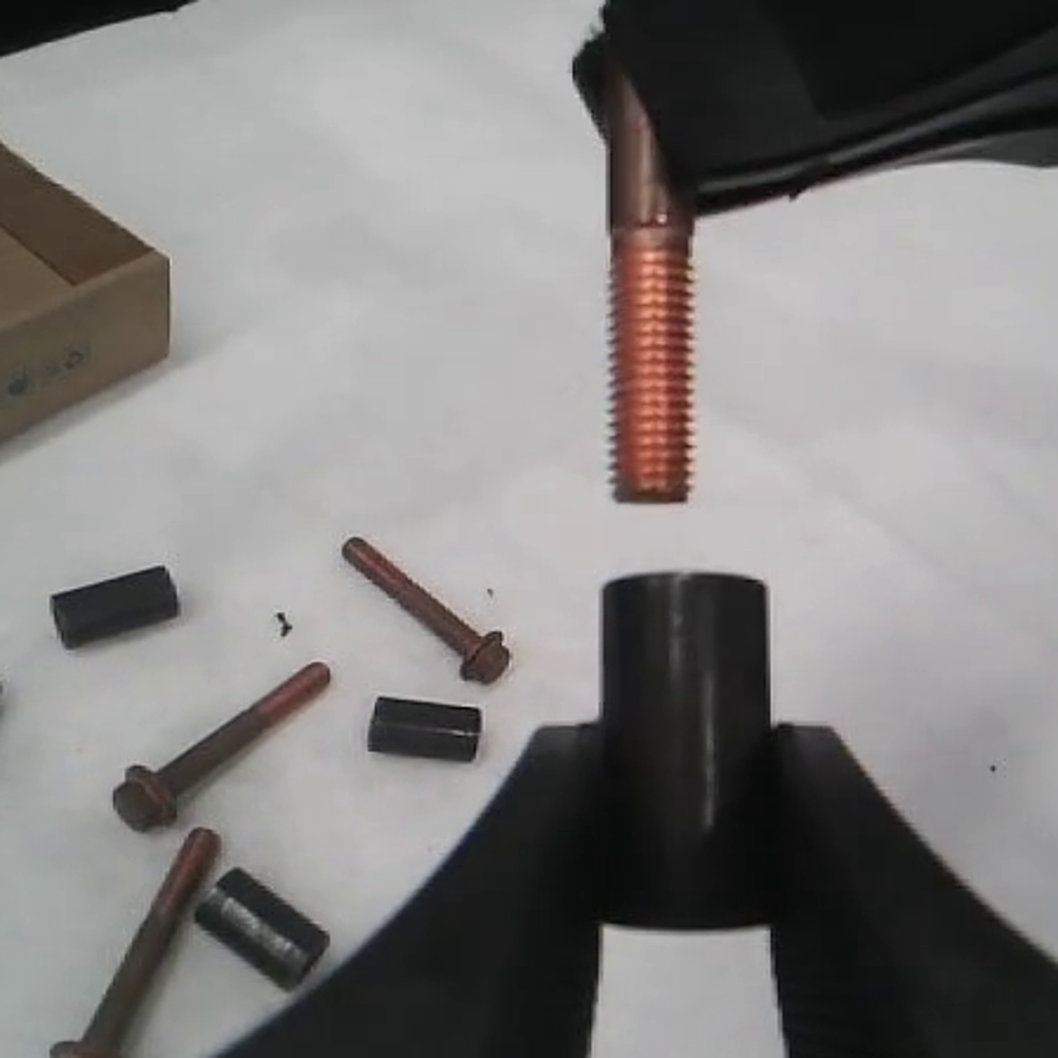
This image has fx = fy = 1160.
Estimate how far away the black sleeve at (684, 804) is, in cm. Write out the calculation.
Real size ≈ 3.4 cm
Edges: (684, 573), (684, 929)
Size in the image = 929 − 573 = 356 px
Depth = focal length × real size ÷ size in the image = 1160 × 3.4 ÷ 356 = 11.1 cm
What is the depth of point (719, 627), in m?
0.12
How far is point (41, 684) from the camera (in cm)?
35.3
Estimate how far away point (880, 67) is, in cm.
10.8
